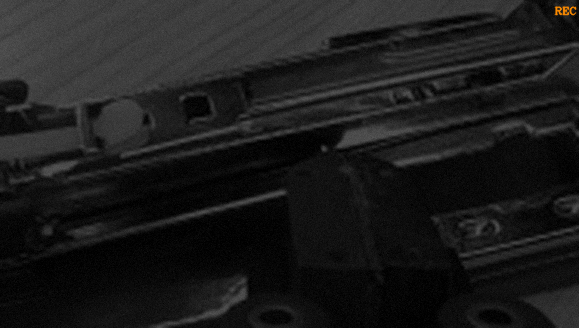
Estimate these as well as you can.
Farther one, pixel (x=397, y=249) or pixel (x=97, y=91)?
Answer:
pixel (x=97, y=91)
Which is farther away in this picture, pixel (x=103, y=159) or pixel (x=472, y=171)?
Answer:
pixel (x=472, y=171)
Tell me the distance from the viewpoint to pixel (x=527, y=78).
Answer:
11.4 cm
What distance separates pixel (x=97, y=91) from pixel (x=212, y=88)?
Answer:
5.3 cm
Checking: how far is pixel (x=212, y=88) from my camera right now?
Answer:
10.5 cm
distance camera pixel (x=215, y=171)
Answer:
10.3 cm
